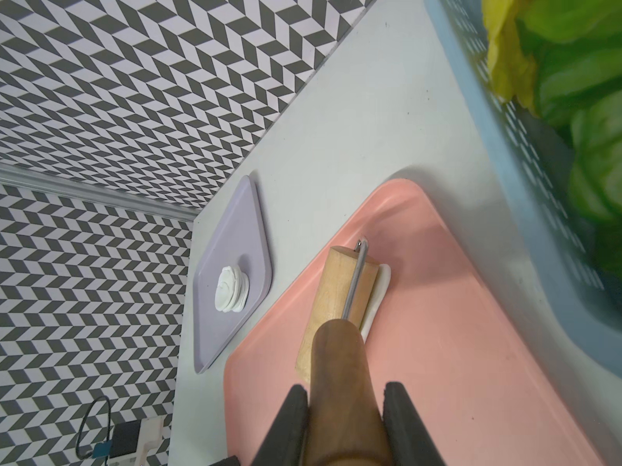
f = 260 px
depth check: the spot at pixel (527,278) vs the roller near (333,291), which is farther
The roller near (333,291)

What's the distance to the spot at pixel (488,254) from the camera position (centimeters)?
Approx. 14.9 centimeters

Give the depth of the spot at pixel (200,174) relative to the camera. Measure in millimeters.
Approx. 626 millimeters

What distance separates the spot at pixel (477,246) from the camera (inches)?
Approx. 6.1 inches

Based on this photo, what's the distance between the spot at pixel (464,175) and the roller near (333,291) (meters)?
Approx. 0.116 meters

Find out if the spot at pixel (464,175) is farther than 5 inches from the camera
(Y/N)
Y

